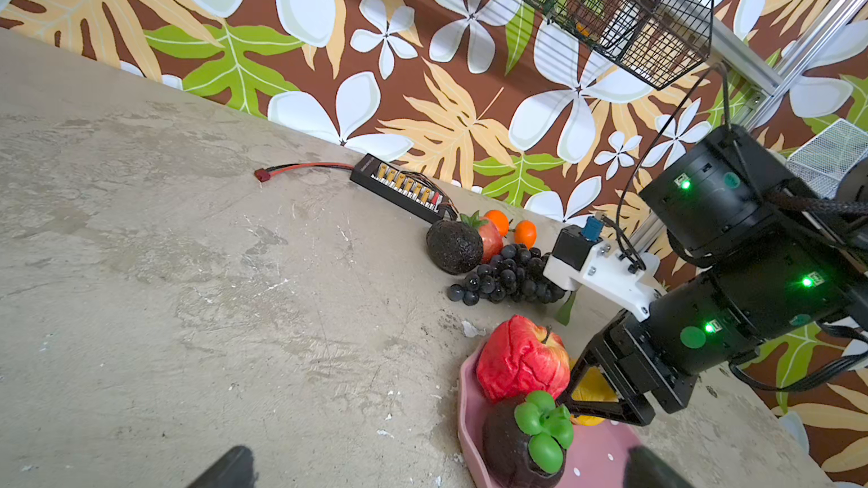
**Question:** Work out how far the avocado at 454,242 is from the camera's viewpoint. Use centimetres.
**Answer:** 42.8 centimetres

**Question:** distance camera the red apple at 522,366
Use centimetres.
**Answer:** 29.4 centimetres

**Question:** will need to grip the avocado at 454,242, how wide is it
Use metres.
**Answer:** 0.066 metres

